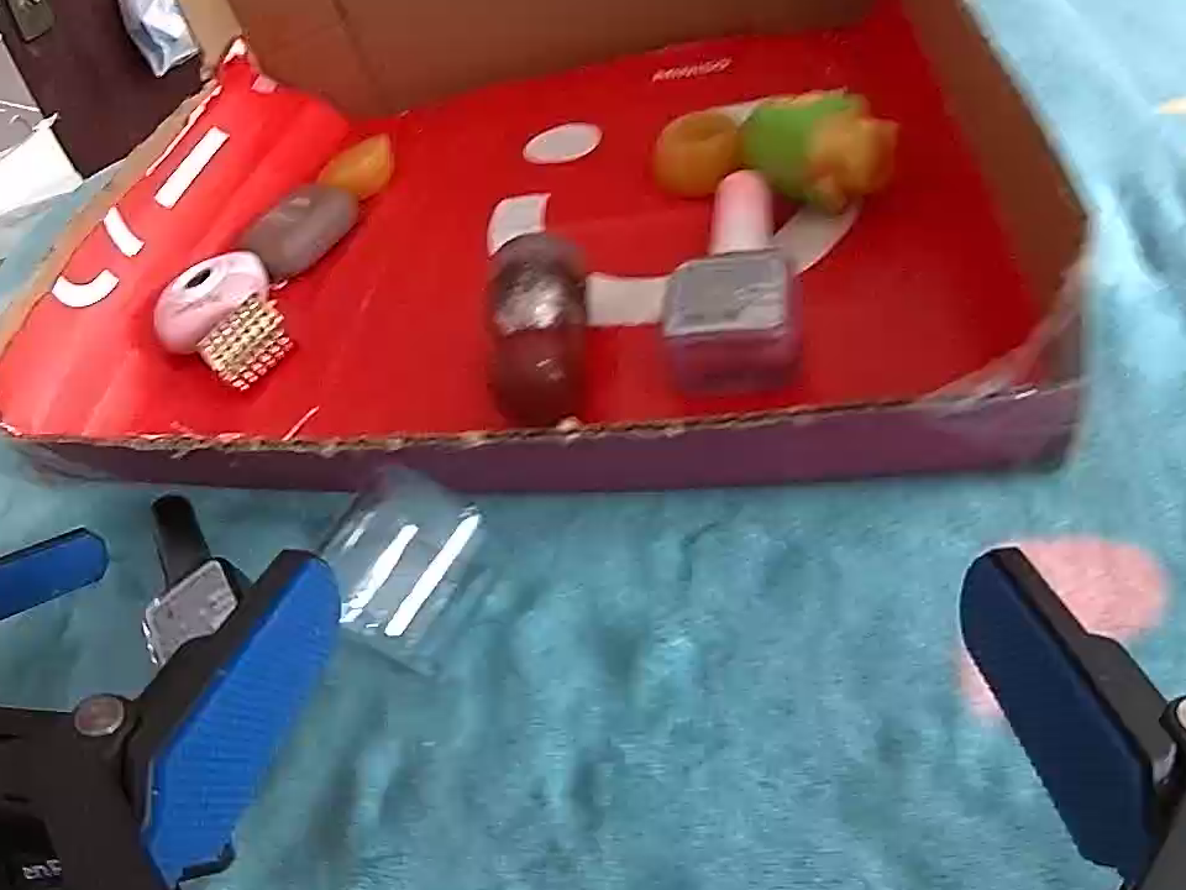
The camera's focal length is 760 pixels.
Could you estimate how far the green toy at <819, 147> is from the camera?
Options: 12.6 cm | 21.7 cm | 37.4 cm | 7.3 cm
21.7 cm
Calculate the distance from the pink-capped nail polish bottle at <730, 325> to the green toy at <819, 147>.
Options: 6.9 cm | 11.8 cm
6.9 cm
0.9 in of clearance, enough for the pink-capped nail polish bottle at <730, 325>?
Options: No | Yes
No
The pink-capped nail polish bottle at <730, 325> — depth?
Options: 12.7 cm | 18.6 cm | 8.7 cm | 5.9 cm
18.6 cm
